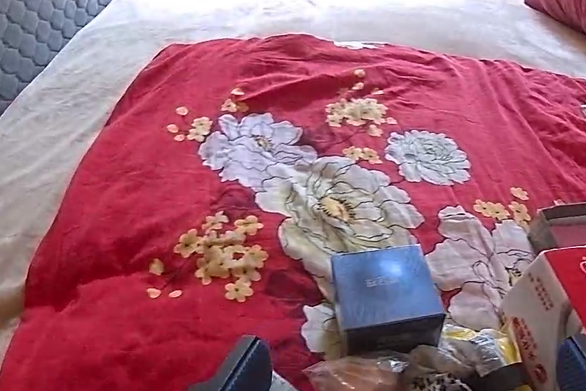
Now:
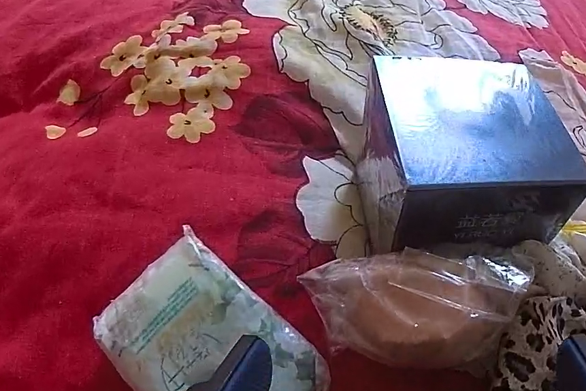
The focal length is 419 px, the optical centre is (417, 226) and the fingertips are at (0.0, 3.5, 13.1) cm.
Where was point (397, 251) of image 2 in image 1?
[349, 355]
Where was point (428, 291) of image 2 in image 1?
[358, 373]
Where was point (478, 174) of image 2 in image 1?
[382, 318]
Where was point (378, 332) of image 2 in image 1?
out of view
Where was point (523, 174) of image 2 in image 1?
[404, 315]
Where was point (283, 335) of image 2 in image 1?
out of view
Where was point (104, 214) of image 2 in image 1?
[198, 342]
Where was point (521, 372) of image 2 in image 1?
out of view
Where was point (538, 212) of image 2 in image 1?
[425, 330]
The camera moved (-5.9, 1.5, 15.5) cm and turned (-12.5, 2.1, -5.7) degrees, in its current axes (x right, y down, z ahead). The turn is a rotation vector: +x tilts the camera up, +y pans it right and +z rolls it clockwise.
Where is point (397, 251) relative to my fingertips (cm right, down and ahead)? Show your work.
In image 1: (349, 355)
Lens distortion: too large to triangulate
Depth by eye ≈ 14.7 cm
Right of the camera = (x - centre x) · depth / focal length = (397 - 417) · 14.7 / 419 = -0.7 cm
Down from the camera = (y - centre y) · depth / focal length = (251 - 226) · 14.7 / 419 = 0.9 cm
From the fingertips = (right, down, depth) - fingertips = (-0.7, 0.9, 14.7) - (0.0, 3.5, 13.1) = (-0.7, -2.6, 1.6) cm
Between the fingers? no
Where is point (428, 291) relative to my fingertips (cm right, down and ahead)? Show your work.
In image 1: (358, 373)
Lens distortion: too large to triangulate
Depth by eye ≈ 11.9 cm
Right of the camera = (x - centre x) · depth / focal length = (428 - 417) · 11.9 / 419 = 0.3 cm
Down from the camera = (y - centre y) · depth / focal length = (291 - 226) · 11.9 / 419 = 1.8 cm
From the fingertips = (right, down, depth) - fingertips = (0.3, 1.8, 11.9) - (0.0, 3.5, 13.1) = (0.3, -1.7, -1.2) cm
Between the fingers? no
